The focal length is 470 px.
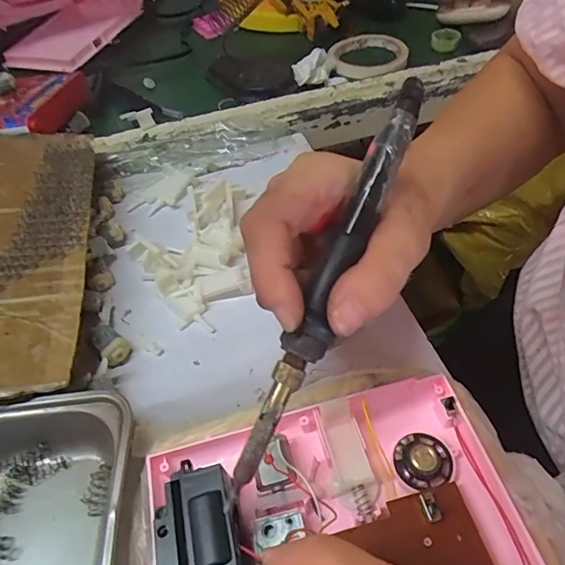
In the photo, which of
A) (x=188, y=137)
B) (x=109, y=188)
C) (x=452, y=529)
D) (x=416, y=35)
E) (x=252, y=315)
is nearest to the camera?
(x=452, y=529)

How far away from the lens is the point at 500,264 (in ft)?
2.015

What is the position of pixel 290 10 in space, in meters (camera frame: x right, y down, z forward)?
(0.011, -0.364, 0.628)

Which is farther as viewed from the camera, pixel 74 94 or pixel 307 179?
pixel 74 94

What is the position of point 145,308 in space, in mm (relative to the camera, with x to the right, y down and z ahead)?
(-103, 19, 353)

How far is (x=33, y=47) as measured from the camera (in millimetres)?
622

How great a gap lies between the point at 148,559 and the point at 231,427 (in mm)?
70

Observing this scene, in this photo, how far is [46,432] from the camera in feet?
0.905

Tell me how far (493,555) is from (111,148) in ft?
1.460

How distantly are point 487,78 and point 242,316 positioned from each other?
0.817ft

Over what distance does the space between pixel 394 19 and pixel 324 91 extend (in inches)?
9.09

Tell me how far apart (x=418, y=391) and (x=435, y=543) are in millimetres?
73

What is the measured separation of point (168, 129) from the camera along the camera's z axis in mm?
478

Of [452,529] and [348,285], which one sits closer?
[348,285]

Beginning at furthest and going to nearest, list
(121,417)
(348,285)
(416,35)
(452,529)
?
(416,35) > (121,417) > (452,529) > (348,285)

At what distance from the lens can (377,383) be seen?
0.835 ft

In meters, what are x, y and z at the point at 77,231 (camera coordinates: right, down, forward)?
(-0.153, -0.038, 0.350)

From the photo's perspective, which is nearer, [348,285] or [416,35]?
[348,285]

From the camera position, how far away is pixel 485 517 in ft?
0.721

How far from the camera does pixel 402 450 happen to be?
0.236 m

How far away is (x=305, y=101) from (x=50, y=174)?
0.881 feet

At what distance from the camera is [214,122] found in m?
0.477

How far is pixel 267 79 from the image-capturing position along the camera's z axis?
0.531 meters
